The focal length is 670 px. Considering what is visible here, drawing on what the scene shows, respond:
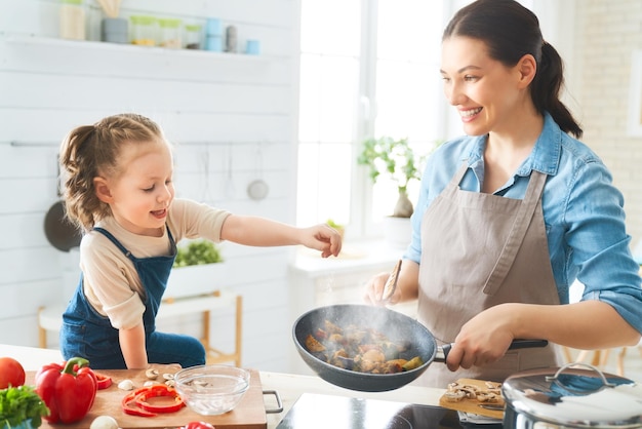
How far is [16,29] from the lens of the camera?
283 centimetres

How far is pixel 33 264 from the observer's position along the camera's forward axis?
3.01 meters

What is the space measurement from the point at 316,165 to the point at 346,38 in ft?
2.73

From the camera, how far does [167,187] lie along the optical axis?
5.57ft

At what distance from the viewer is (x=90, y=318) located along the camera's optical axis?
5.63 ft

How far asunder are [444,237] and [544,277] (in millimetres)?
294

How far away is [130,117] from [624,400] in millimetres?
1291

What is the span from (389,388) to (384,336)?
302 millimetres

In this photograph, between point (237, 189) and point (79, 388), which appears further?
point (237, 189)

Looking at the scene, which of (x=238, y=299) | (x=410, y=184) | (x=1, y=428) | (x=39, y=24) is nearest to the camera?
(x=1, y=428)

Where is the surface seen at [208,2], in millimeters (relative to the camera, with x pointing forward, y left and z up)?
(3361, 560, 1056)

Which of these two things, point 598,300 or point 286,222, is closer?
point 598,300

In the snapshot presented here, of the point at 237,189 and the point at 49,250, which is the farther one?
the point at 237,189

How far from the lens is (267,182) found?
3.72 metres

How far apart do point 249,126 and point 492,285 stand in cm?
216

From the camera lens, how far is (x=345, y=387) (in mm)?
1338

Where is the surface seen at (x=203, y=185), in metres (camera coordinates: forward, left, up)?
(3.47, 0.60, 0.15)

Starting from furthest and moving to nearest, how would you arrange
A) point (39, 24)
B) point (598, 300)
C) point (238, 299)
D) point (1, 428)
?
point (238, 299) > point (39, 24) > point (598, 300) > point (1, 428)

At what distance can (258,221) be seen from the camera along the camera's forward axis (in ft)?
6.26

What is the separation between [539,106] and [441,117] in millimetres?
3125

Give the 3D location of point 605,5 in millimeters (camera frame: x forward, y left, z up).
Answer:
(5176, -2185, 1602)

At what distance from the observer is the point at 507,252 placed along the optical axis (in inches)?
67.5

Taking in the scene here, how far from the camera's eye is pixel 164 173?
1.68 metres
